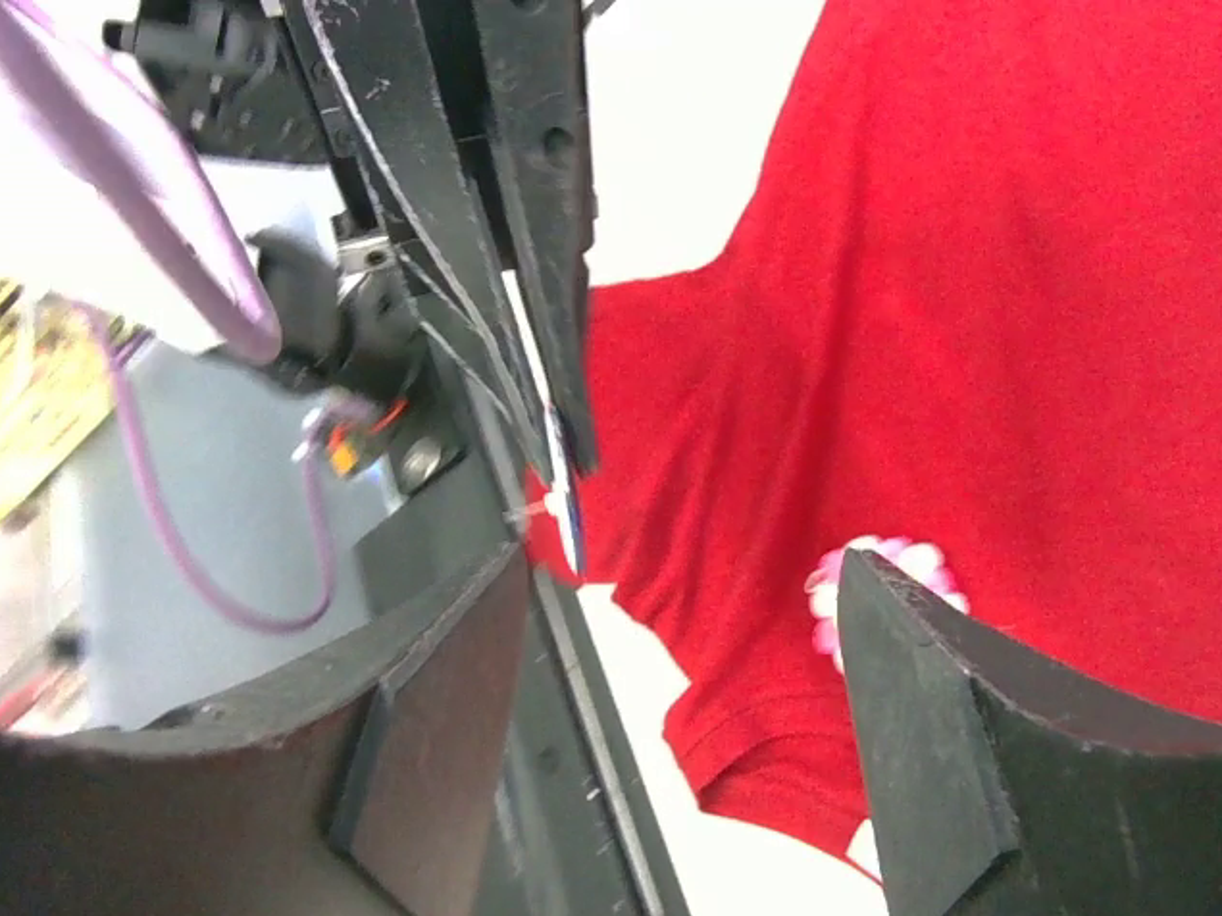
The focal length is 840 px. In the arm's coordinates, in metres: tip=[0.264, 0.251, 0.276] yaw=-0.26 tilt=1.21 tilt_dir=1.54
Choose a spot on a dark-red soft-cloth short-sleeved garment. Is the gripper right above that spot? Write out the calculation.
Dark-red soft-cloth short-sleeved garment: at (1090, 337)
Where the gripper would land: (998, 643)
Gap right in the picture: about 0.054 m
Gap up in the picture: about 0.133 m
Picture right, in the arm's axes = (cos(yaw), sin(yaw)) = (cos(-0.26), sin(-0.26)) = (0.966, -0.257)
Picture up, in the arm's axes = (-sin(yaw), cos(yaw)) = (0.257, 0.966)
Move = gap right * picture right + gap up * picture up = 0.054 * (0.966, -0.257) + 0.133 * (0.257, 0.966) = (0.086, 0.115) m
Goal = tip + move = (0.264, 0.251) + (0.086, 0.115) = (0.350, 0.366) m
Distance to move = sqrt(0.086^2 + 0.115^2) = 0.144 m
Lined up (within 0.02 m)? 0.144 >= 0.02, so no
